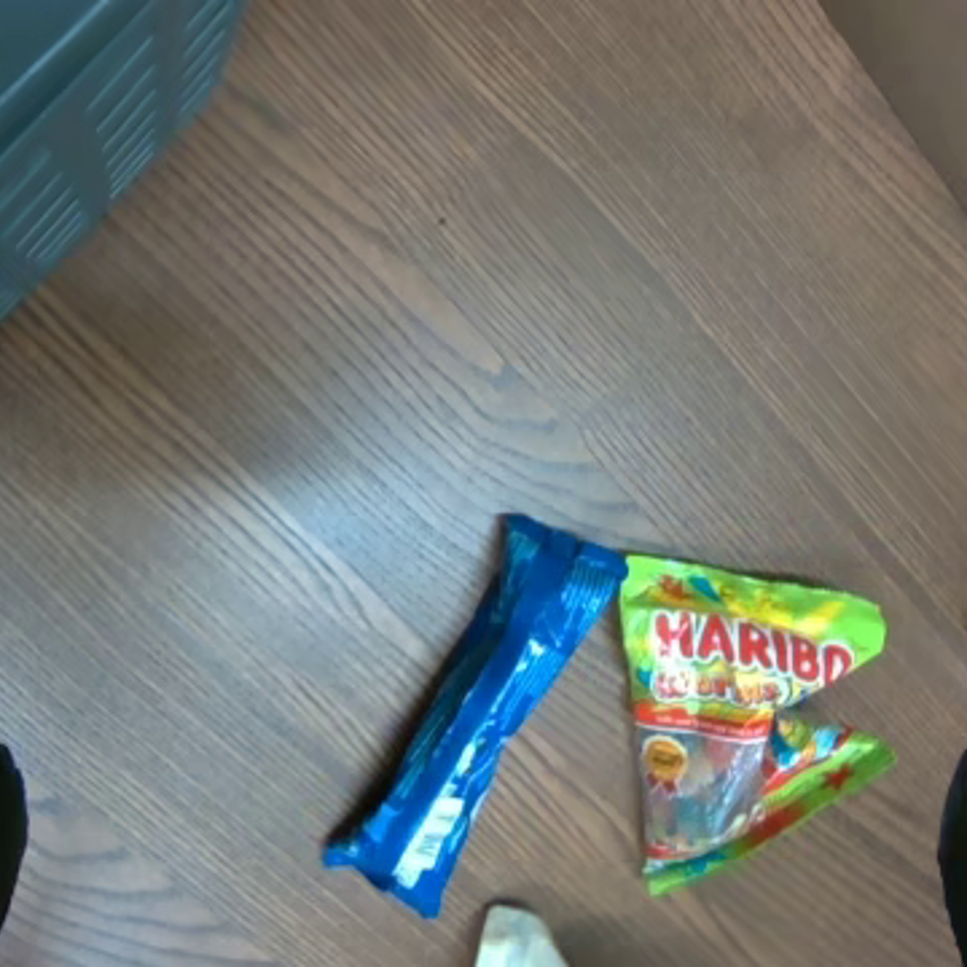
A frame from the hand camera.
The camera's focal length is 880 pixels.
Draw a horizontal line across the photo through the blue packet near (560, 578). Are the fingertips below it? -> Yes.
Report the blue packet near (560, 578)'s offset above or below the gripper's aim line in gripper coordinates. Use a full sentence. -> The up/down offset of the blue packet near (560, 578) from the tool axis, in the tool frame, is 13.6 centimetres down.
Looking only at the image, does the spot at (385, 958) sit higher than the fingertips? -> No.
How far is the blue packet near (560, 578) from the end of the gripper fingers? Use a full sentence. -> The Euclidean distance from the gripper fingertips to the blue packet is 29.6 centimetres.
